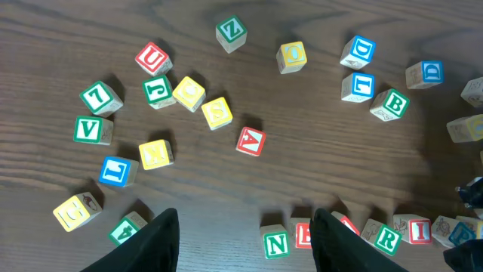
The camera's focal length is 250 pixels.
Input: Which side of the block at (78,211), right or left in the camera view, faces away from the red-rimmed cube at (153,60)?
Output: left
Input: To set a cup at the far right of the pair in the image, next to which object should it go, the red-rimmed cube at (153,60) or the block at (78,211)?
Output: the red-rimmed cube
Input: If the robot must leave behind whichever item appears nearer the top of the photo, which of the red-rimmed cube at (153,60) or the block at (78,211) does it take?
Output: the block
